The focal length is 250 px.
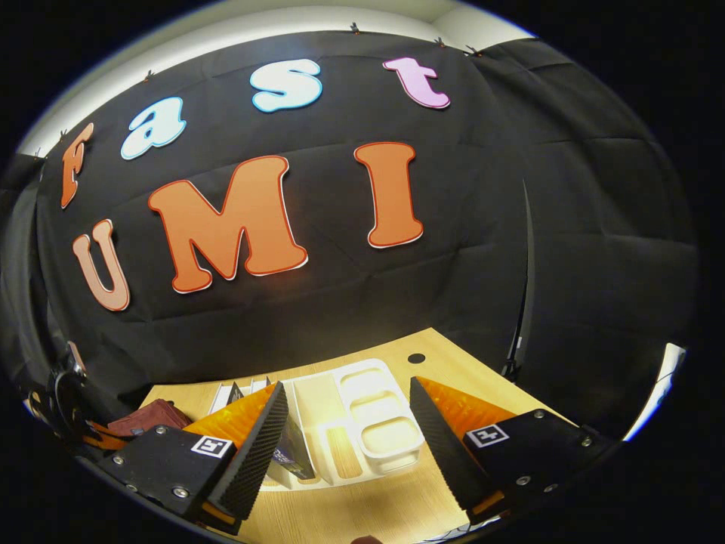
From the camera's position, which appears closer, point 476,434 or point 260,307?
point 476,434

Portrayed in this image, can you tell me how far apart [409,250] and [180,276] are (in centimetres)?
59.7

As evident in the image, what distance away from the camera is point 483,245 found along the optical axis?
744 millimetres

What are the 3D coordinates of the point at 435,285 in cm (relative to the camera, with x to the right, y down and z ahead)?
(23.1, 4.8, 73.9)

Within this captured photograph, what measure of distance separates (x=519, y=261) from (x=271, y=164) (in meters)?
0.935

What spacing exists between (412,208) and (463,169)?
0.246 m

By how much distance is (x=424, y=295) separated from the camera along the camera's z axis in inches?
28.99

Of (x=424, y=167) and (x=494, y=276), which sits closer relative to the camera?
(x=424, y=167)

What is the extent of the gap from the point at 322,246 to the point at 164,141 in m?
0.532

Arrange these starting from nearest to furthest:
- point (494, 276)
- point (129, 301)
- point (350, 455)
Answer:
point (350, 455), point (129, 301), point (494, 276)

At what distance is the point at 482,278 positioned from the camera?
788mm

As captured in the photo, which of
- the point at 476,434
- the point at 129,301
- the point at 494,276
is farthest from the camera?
the point at 494,276

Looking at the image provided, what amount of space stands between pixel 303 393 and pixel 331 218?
1.428 ft

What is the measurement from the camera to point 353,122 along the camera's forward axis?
0.497 m

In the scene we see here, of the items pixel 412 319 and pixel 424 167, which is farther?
pixel 412 319

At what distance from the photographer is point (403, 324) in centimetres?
76.9

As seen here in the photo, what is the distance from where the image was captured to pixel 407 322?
0.770m

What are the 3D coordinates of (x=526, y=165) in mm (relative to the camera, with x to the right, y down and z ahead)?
(654, -472, 695)

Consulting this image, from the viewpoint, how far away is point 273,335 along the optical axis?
61.7 centimetres

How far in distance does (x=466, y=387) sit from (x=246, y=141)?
33.73 inches

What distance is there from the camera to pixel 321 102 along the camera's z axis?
45.6cm

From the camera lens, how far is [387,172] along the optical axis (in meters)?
0.553

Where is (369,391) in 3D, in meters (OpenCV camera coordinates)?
(0.018, 0.235, 0.377)
